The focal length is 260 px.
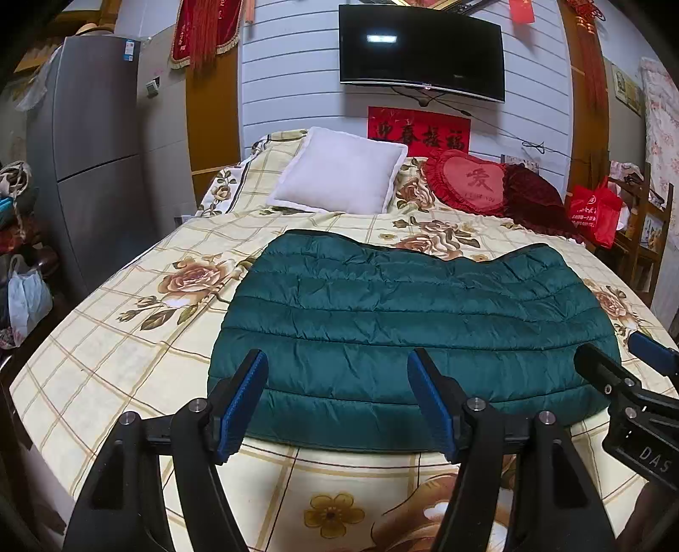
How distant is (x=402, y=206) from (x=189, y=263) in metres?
0.770

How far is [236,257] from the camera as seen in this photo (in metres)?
0.527

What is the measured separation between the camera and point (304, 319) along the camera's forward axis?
223 millimetres

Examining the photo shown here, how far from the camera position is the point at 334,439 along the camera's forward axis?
6.96 inches

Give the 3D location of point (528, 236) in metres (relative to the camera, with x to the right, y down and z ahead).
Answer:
(0.617, -0.158, 0.677)

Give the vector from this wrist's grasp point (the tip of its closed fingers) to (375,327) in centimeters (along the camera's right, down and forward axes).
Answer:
(3.0, 0.0, 7.9)

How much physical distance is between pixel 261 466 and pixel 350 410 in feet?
0.340

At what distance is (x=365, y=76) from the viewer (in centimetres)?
82.1

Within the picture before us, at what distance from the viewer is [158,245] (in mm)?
588

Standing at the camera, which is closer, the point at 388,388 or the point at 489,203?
the point at 388,388

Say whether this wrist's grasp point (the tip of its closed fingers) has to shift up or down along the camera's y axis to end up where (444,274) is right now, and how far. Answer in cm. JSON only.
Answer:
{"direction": "up", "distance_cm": 4.6}

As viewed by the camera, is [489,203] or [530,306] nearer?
[530,306]

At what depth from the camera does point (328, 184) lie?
805 millimetres

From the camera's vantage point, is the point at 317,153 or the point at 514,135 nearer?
the point at 317,153

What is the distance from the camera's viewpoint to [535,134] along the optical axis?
2.851ft

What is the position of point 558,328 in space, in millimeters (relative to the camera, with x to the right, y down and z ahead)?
(231, 46, 201)

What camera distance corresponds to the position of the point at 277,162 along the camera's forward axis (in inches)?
35.96

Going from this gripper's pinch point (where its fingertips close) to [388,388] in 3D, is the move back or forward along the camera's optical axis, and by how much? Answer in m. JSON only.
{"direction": "forward", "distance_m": 0.043}

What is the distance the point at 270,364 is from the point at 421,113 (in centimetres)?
122.7

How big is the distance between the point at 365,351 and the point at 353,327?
0.084ft

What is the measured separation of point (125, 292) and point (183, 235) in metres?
0.240

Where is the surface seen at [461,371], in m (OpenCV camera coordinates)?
(0.091, 0.065, 0.172)

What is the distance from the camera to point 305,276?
0.277 meters

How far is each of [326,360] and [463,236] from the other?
0.594 m

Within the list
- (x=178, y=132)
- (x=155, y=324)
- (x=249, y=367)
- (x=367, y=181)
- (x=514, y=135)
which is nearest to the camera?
(x=249, y=367)

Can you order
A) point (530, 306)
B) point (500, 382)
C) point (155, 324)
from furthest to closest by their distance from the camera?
1. point (155, 324)
2. point (530, 306)
3. point (500, 382)

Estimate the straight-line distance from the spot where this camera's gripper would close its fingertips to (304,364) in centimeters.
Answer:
6.9
